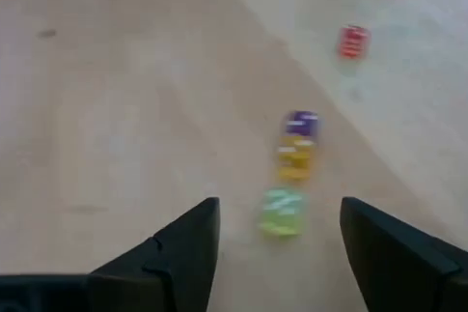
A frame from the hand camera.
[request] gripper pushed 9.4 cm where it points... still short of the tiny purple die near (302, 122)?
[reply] No.
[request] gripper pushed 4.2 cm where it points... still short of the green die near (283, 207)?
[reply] No.
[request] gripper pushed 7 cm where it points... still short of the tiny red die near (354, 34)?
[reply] Yes.
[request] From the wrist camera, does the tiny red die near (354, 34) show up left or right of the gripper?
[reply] Confirmed: right.
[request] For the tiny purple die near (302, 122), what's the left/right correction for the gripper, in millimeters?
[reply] My estimate is 14 mm to the right.
